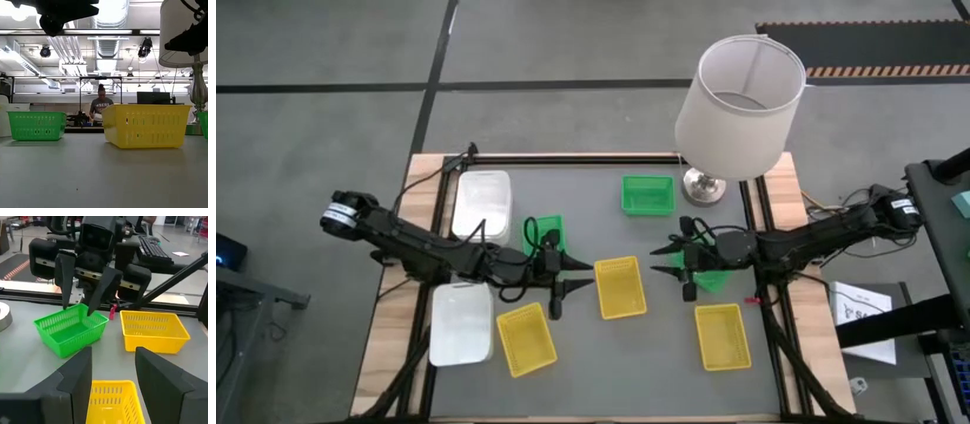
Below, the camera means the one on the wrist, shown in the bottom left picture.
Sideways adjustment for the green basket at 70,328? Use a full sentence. The left-right offset of the green basket at 70,328 with respect to the end effector is 3.4 in to the left.
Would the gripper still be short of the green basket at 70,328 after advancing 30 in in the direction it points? No.
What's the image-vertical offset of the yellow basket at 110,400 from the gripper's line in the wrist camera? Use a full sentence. Measured in the wrist cam image, the yellow basket at 110,400's vertical distance from the end effector's aim line is 7.0 in down.
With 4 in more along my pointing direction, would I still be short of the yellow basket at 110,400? Yes.
